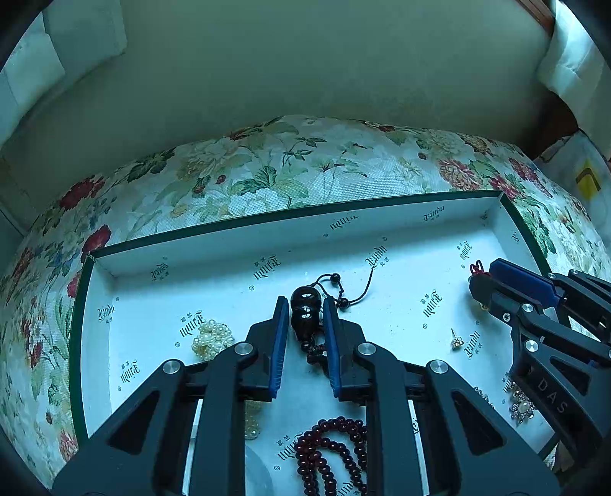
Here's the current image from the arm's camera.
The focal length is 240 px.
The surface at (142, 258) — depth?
It's about 12.7 centimetres away.
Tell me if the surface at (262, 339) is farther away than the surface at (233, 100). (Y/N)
N.
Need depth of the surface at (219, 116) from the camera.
The depth is 29.0 centimetres.
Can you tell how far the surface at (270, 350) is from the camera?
I'd estimate 7.9 centimetres.
